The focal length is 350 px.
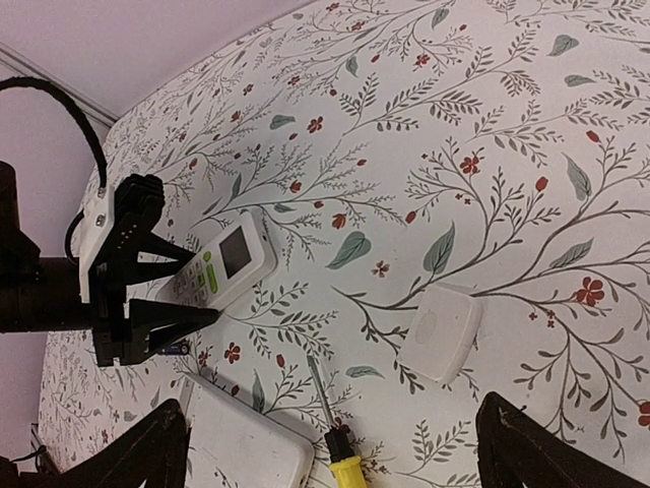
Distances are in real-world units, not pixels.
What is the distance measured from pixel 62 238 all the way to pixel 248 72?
57.3 cm

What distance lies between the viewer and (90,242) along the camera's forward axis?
18.0 centimetres

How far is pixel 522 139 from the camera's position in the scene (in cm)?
18.8

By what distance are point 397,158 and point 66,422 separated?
587mm

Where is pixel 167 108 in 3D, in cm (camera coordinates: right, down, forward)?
(-26.2, -22.0, 50.0)

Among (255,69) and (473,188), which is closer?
(473,188)

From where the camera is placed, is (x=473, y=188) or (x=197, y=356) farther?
(x=197, y=356)

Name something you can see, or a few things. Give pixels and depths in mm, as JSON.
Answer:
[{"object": "small white panel", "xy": [444, 330], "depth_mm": 174}]

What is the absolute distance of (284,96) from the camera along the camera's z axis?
0.329 meters

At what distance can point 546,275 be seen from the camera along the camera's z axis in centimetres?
15.8

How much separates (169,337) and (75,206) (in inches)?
24.34

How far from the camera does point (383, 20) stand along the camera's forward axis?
29.6cm

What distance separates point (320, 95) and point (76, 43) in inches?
22.21

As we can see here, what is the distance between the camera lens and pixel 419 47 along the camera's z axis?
258mm

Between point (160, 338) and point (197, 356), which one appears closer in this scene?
point (160, 338)

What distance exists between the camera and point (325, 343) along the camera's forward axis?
214mm

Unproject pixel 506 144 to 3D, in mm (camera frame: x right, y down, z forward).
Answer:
(113, -61, 193)

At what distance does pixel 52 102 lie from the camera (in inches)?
22.82
